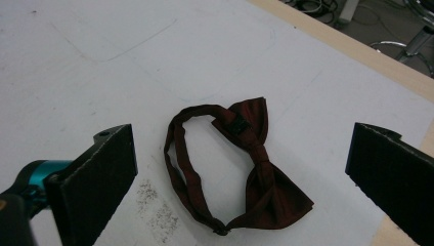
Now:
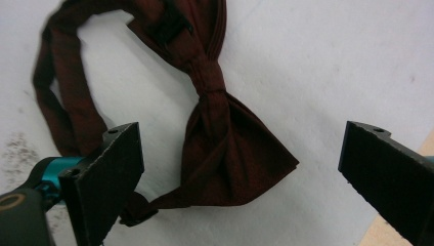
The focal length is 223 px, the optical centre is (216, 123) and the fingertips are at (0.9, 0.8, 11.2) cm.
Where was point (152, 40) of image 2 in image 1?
[227, 132]
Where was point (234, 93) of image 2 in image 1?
[274, 163]
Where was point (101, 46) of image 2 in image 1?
[195, 133]
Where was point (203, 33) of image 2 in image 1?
[256, 130]
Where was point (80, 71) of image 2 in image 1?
[184, 145]
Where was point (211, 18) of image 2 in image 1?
[260, 122]
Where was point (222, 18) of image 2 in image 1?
[266, 123]
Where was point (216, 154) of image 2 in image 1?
[267, 196]
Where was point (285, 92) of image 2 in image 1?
[301, 164]
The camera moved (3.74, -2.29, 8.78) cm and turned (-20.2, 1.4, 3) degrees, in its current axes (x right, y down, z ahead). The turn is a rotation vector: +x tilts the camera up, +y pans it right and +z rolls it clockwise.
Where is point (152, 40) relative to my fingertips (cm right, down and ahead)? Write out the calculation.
Same point in image 1: (227, 132)
Lens distortion: small
With the camera's turn undone = (227, 132) rotated by (20.2, -1.4, -3) degrees = (220, 51)
Shift in x = 220 - 152 = 68 px
Pixels from centre = 220 - 216 = 4 px
Depth = (focal length × move right - pixels from centre × move ahead) / shift = (223 × 3.74 - 4 × 8.78) / 68 = (834.02 - 35.12) / 68 = 798.9 / 68 = 11.7 cm
Right of the camera = (x - centre x) × depth / focal length = (152 - 216) × 11.7 / 223 = -3.4 cm
Down from the camera = (y - centre y) × depth / focal length = (40 - 123) × 11.7 / 223 = -4.4 cm
Offset = (right, down, depth) - fingertips = (-3.4, -4.4, 11.7) - (0.9, 0.8, 11.2) = (-4.3, -5.2, 0.5) cm
If I closed now, would that point be between the fingertips? no
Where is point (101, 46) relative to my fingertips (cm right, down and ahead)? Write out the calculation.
Same point in image 1: (195, 133)
Lens distortion: small
With the camera's turn undone = (195, 133) rotated by (20.2, -1.4, -3) degrees = (187, 53)
Shift in x = 187 - 101 = 86 px
Pixels from centre = 187 - 216 = -29 px
Depth = (focal length × move right - pixels from centre × move ahead) / shift = (223 × 3.74 - (-29) × 8.78) / 86 = (834.02 - (-254.62)) / 86 = 1088.64 / 86 = 12.7 cm
Right of the camera = (x - centre x) × depth / focal length = (101 - 216) × 12.7 / 223 = -6.5 cm
Down from the camera = (y - centre y) × depth / focal length = (46 - 123) × 12.7 / 223 = -4.4 cm
Offset = (right, down, depth) - fingertips = (-6.5, -4.4, 12.7) - (0.9, 0.8, 11.2) = (-7.4, -5.2, 1.5) cm
If I closed now, would that point be between the fingertips? no
